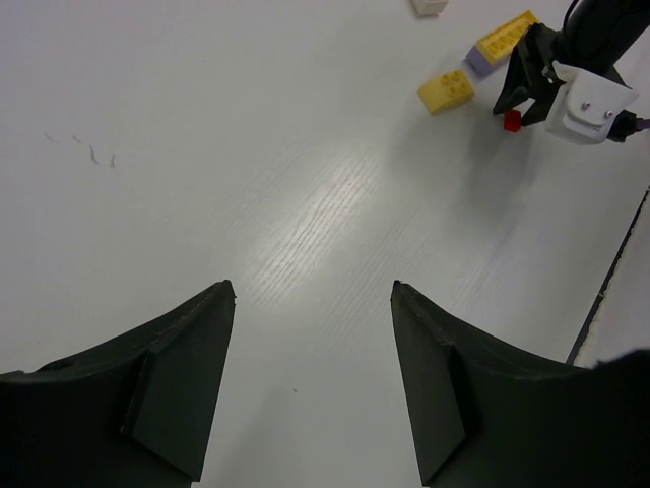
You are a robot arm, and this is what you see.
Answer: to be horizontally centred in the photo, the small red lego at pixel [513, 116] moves left.
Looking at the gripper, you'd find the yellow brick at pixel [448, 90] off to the right in this shot.
